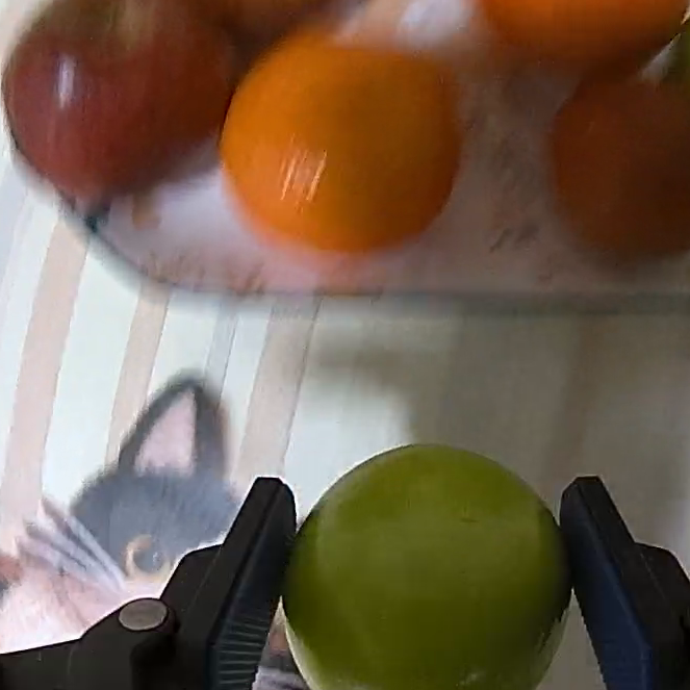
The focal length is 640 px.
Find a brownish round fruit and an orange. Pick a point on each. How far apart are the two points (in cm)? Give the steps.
Brownish round fruit: at (116, 79), depth ≈ 12.9 cm
Orange: at (341, 141), depth ≈ 14.6 cm
Difference across the image ≈ 5.4 cm
Depth difference = 14.6 − 12.9 = 1.7 cm
Straight-line distance = √(difference across the image² + depth difference²) = √(5.4² + 1.7²) = 5.7 cm
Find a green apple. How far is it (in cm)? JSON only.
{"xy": [428, 578], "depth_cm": 8.7}
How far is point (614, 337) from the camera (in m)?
0.209
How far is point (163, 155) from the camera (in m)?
0.149
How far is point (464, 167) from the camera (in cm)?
20.0
